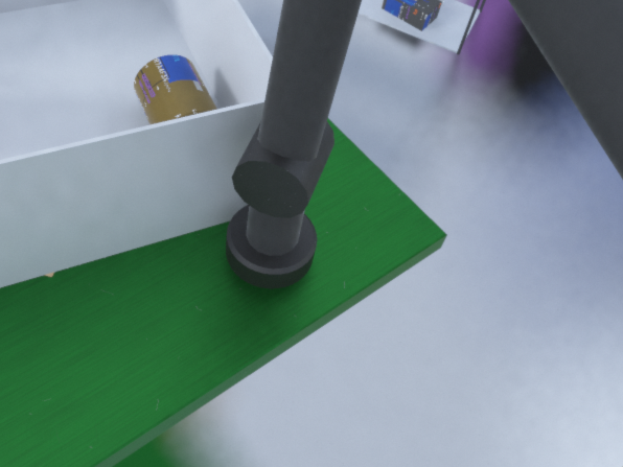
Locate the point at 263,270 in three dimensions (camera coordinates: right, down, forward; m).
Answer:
(-0.047, 0.036, 0.728)

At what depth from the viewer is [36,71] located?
0.882m

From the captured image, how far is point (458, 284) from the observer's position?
1.775 metres

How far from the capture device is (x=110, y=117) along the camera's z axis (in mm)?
856

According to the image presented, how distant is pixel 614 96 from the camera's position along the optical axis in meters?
0.407

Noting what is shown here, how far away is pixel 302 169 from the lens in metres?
0.622

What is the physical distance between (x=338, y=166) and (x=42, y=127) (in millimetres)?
337

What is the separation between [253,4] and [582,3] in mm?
2004

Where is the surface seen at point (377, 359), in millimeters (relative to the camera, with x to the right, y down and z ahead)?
(146, 277, 1629)

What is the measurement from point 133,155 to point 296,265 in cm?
19.4

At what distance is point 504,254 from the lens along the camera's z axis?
6.061ft

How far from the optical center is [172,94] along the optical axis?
2.593ft

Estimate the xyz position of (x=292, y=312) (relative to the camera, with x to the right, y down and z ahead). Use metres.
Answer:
(-0.019, 0.079, 0.743)

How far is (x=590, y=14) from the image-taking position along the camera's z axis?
0.391 metres

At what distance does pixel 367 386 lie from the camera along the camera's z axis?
1.590 metres
